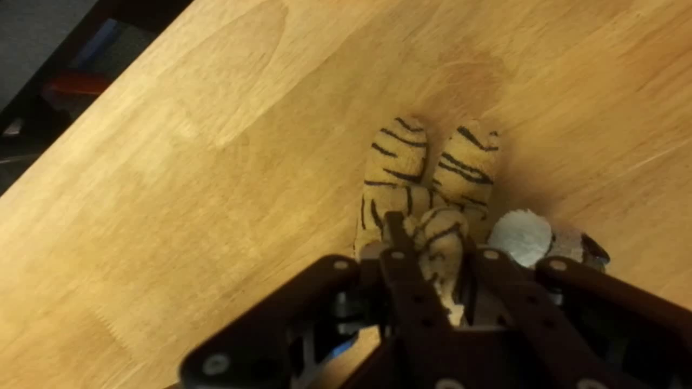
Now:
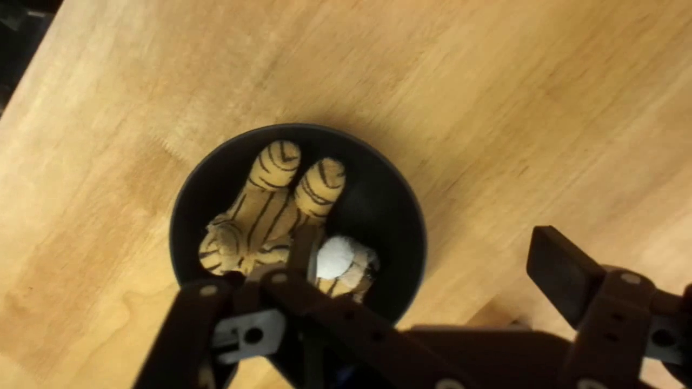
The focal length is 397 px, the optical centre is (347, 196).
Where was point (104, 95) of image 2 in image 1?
[56, 263]
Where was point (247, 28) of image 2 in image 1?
[227, 238]
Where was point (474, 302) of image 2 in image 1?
out of view
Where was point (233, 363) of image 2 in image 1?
on the gripper
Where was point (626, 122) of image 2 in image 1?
out of view
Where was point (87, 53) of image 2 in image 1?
[49, 219]
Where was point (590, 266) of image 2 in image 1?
on the gripper
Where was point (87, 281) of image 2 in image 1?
out of view
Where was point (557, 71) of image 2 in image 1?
hidden
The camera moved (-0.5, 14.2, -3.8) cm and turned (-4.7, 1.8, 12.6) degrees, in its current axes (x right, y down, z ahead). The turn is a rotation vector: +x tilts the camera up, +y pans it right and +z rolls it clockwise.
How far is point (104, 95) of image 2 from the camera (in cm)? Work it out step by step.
Same point in image 1: (56, 263)
Lens distortion: small
Corrected for the turn = (56, 263) rotated by (4.7, -1.8, -12.6) degrees = (60, 295)
Parallax in y = 295 - 95 = 200 px
Pixels from centre = 295 - 196 = 99 px
Depth = (focal length · move down - pixels from centre · move ahead) / parallax = (397 · 14.2 - 99 · (-3.8)) / 200 = (5637.4 - (-376.2)) / 200 = 6013.6 / 200 = 30.1 cm
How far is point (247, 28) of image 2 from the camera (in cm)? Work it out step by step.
Same point in image 1: (227, 238)
Lens distortion: small
Corrected for the turn = (227, 238) rotated by (4.7, -1.8, -12.6) degrees = (223, 232)
Parallax in y = 232 - 28 = 204 px
Pixels from centre = 232 - 196 = 36 px
Depth = (focal length · move down - pixels from centre · move ahead) / parallax = (397 · 14.2 - 36 · (-3.8)) / 204 = (5637.4 - (-136.8)) / 204 = 5774.2 / 204 = 28.3 cm
